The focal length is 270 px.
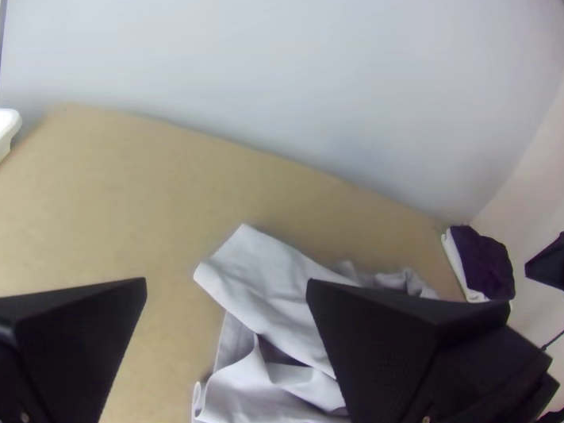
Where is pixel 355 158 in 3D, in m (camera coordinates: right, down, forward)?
(0.220, -0.153, 0.773)

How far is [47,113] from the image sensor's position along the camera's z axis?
0.315m

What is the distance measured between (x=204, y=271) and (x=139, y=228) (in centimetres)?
8.9

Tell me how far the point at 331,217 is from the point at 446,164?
2.105 ft

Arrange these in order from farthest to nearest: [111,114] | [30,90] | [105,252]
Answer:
[30,90]
[111,114]
[105,252]

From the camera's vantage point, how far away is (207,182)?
1.216 feet

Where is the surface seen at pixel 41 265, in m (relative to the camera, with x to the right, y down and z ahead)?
(-0.219, 0.051, 0.177)

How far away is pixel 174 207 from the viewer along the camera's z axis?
12.22 inches

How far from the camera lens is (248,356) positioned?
20.0 centimetres

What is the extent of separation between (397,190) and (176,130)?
28.76 inches

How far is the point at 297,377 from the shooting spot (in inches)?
8.39

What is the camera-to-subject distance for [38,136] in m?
0.274

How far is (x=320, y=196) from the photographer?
0.481 meters

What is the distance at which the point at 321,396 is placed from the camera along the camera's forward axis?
20.9 centimetres

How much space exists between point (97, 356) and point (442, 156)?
970 mm

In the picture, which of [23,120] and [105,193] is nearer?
[105,193]

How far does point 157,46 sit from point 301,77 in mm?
341

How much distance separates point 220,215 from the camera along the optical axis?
1.103ft

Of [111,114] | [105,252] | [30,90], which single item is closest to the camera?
[105,252]

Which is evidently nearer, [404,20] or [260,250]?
[260,250]

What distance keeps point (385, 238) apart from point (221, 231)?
319 millimetres

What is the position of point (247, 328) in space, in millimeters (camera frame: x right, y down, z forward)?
(-28, 109, 236)

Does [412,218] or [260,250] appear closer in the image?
[260,250]
